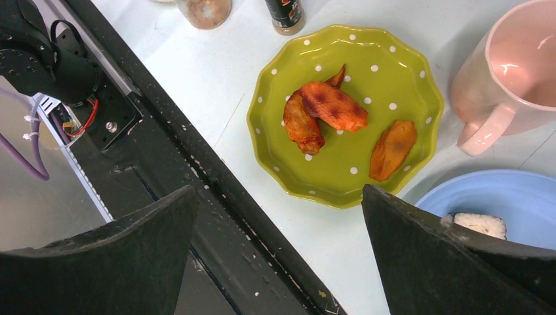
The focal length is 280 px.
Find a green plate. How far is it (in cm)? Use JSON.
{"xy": [389, 82], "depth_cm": 29.6}
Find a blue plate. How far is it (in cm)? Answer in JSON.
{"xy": [506, 193], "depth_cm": 25.4}
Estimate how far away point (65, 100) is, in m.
0.357
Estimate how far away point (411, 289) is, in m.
0.094
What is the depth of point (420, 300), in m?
0.088
